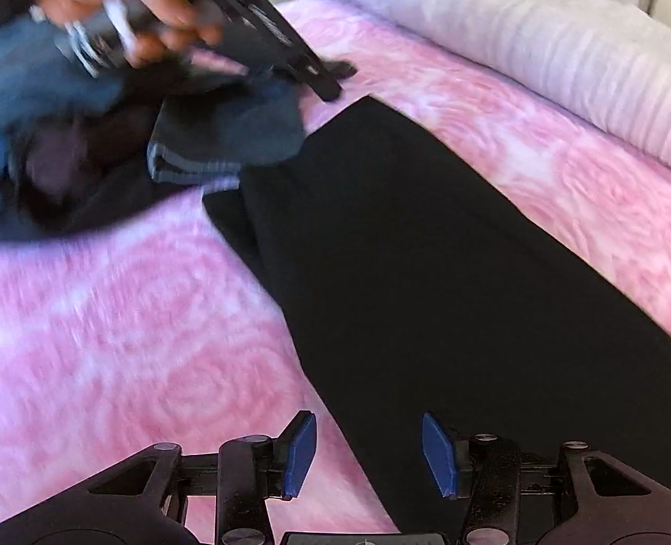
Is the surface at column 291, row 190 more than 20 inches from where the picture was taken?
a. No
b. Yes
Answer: a. No
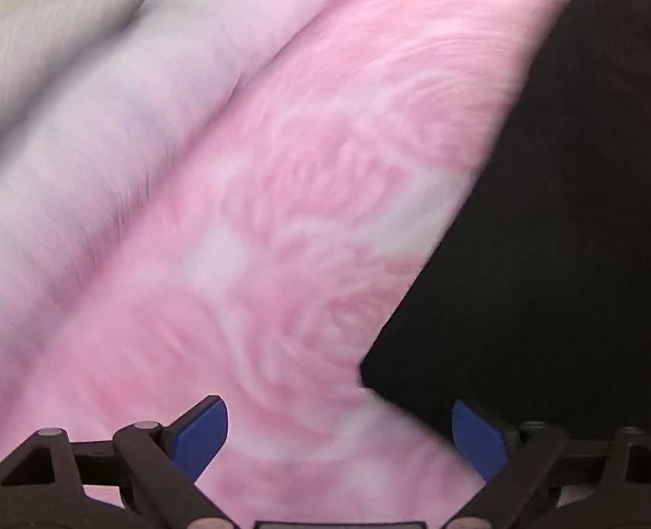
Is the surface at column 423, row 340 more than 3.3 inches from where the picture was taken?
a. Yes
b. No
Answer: a. Yes
